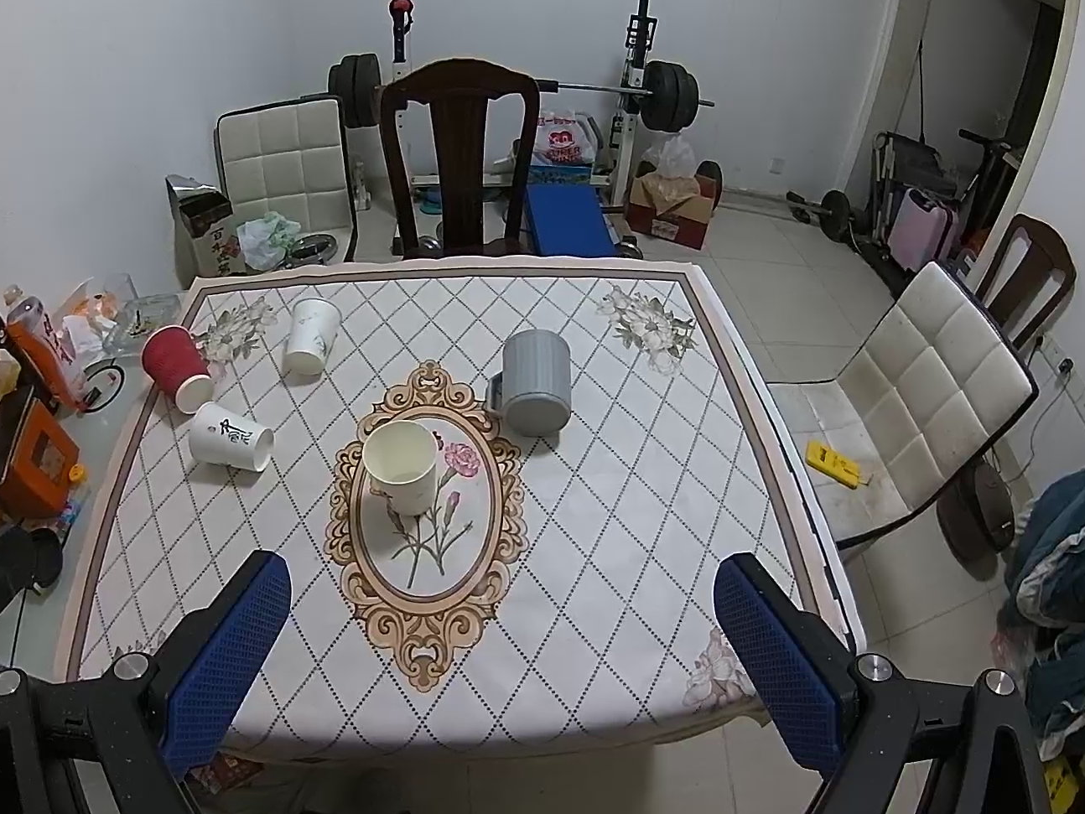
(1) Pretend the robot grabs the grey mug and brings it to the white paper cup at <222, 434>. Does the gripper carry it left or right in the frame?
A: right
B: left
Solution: B
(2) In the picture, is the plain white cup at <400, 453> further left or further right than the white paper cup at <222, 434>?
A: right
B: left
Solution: A
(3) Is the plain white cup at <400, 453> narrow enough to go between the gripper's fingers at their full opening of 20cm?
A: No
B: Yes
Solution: B
